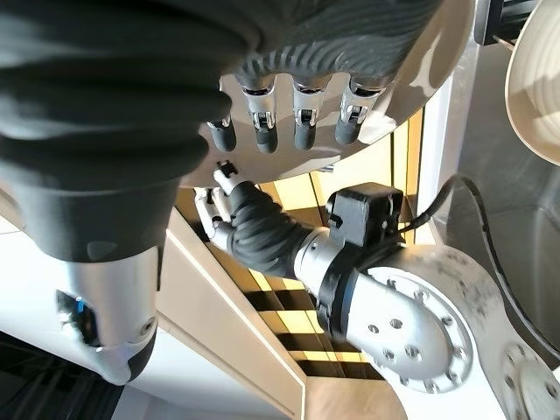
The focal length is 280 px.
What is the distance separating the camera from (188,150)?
69mm

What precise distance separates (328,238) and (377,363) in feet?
0.320

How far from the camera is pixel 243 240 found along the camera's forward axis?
10.15 inches

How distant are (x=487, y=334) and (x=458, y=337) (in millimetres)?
23

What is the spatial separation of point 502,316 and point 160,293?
61.2 centimetres

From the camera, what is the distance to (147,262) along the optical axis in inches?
3.46

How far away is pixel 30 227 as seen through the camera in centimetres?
7.0

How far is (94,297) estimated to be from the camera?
8.2 cm

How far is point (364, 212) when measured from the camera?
0.193 m

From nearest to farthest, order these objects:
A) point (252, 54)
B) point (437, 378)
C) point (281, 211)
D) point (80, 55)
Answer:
point (80, 55) < point (252, 54) < point (437, 378) < point (281, 211)

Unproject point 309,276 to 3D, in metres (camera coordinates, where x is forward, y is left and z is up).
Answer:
(0.230, -0.036, -0.044)

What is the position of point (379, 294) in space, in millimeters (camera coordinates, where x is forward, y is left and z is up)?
(181, -74, -46)

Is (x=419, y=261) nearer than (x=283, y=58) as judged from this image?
No

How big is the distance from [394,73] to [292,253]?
174mm

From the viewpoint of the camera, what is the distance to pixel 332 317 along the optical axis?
0.672 feet

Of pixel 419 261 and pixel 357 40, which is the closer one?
pixel 357 40

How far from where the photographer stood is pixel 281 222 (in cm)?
25.6

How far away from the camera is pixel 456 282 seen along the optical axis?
0.177m

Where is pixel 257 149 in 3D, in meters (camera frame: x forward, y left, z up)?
(0.279, 0.008, 0.074)

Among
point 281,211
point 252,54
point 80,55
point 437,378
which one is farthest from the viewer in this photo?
point 281,211

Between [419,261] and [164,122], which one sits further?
[419,261]

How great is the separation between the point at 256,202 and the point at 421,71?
0.159m

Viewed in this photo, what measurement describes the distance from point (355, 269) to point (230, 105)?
15.4 cm
